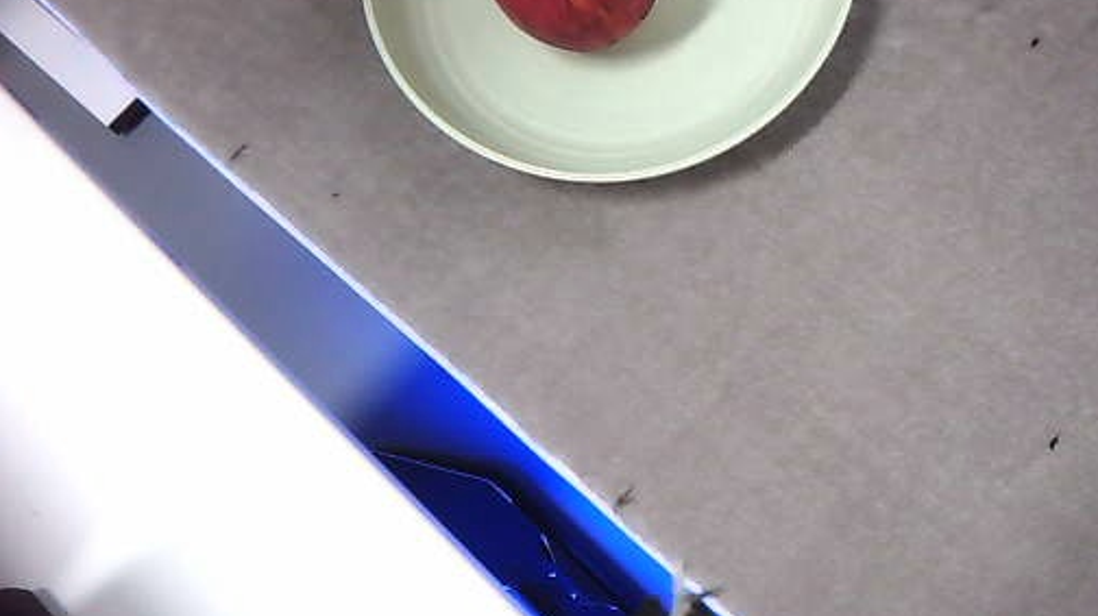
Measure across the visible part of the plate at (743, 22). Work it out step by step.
True size ≈ 17.6 cm
Edges: (380, 48), (831, 48)
Size in pixels = 831 - 380 = 451 px
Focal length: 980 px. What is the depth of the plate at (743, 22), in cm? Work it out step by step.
Depth = focal length · true size / size in pixels = 980 · 17.6 / 451 = 38.2 cm
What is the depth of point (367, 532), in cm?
37.4
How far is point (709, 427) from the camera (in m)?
0.377
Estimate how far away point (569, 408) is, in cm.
38.2
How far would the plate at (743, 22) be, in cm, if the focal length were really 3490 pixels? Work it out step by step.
Depth = focal length · true size / size in pixels = 3490 · 17.6 / 451 = 136.2 cm
